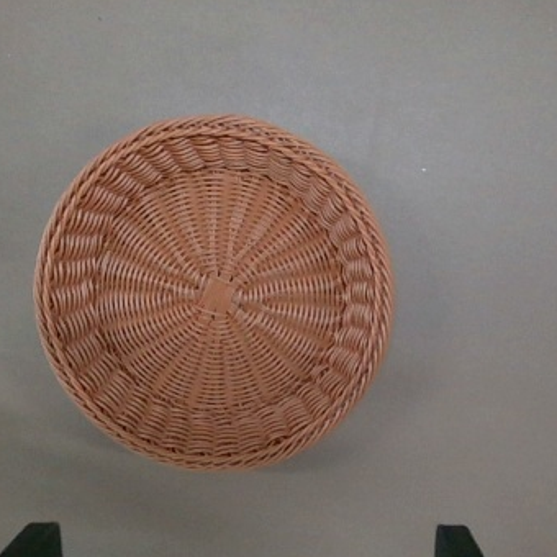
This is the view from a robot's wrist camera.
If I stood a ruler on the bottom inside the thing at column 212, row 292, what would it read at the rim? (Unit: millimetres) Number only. 42
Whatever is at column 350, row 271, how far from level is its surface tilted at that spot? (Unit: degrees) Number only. 52
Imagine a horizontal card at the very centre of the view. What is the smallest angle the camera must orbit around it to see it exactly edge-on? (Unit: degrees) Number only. 85
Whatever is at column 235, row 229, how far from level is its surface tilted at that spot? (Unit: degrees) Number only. 3
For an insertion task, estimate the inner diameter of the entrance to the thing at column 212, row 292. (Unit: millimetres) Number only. 275
